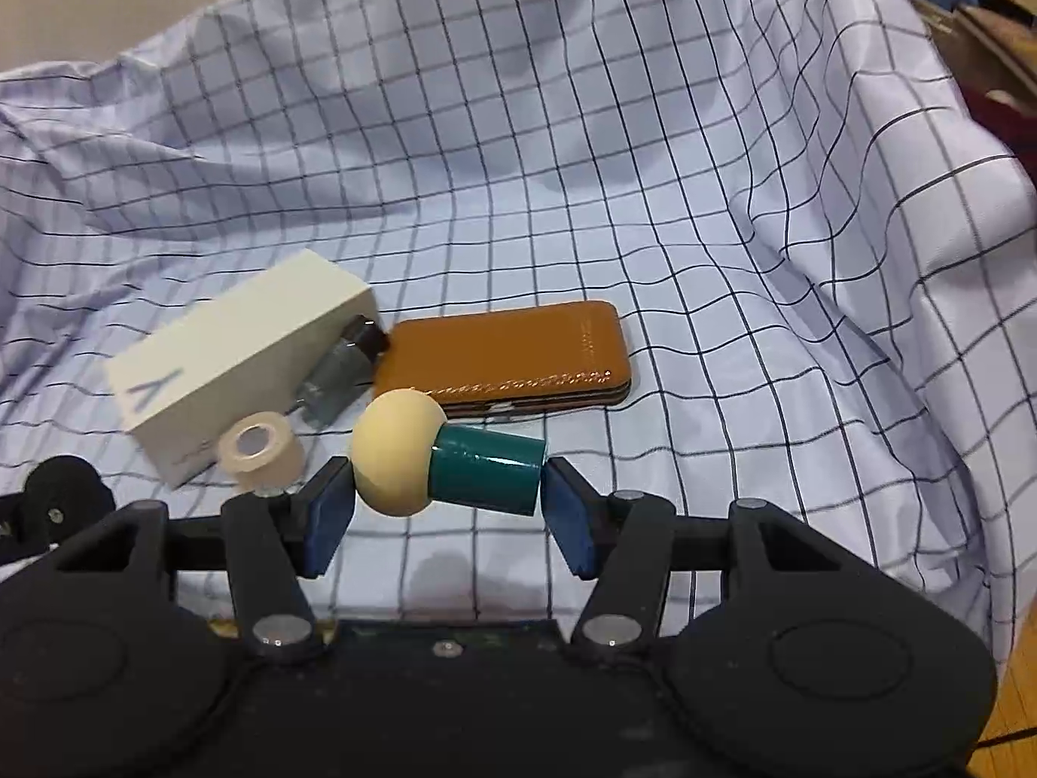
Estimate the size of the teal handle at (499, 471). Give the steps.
True size ≈ 2.7 cm
Opposite edges: (430, 459), (539, 479)
Apparent size = sqrt((539 - 430)^2 + (479 - 459)^2) = 111 px
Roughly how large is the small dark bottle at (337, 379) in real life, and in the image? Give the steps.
True size ≈ 7.4 cm
Opposite edges: (306, 420), (379, 326)
Apparent size = sqrt((379 - 306)^2 + (420 - 326)^2) = 119 px
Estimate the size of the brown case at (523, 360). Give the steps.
True size ≈ 15.1 cm
Opposite edges: (375, 376), (626, 349)
Apparent size = sqrt((626 - 375)^2 + (376 - 349)^2) = 252 px
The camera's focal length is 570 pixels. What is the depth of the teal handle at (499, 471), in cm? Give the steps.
Distance from the camera = focal length * true size / apparent size = 570 * 2.7 / 111 = 13.9 cm
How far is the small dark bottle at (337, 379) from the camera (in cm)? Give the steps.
Distance from the camera = focal length * true size / apparent size = 570 * 7.4 / 119 = 35.4 cm
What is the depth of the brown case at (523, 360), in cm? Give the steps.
Distance from the camera = focal length * true size / apparent size = 570 * 15.1 / 252 = 34.2 cm
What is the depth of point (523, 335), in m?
0.344
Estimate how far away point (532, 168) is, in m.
0.503
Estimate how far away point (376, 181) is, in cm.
52.5
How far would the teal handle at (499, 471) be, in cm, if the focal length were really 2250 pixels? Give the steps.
Distance from the camera = focal length * true size / apparent size = 2250 * 2.7 / 111 = 54.7 cm
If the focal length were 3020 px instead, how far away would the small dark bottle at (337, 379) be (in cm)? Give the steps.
Distance from the camera = focal length * true size / apparent size = 3020 * 7.4 / 119 = 187.8 cm
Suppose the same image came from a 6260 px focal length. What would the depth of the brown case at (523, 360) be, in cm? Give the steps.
Distance from the camera = focal length * true size / apparent size = 6260 * 15.1 / 252 = 375.1 cm
